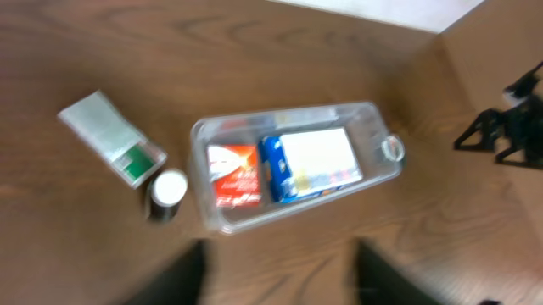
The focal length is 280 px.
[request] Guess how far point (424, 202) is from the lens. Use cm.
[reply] approximately 59.8 cm
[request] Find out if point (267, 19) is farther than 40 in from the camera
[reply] no
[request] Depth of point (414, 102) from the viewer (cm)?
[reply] approximately 72.1 cm
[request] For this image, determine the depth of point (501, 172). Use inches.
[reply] approximately 31.6 in
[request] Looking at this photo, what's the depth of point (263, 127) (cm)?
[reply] approximately 40.9 cm
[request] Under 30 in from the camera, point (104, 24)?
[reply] yes
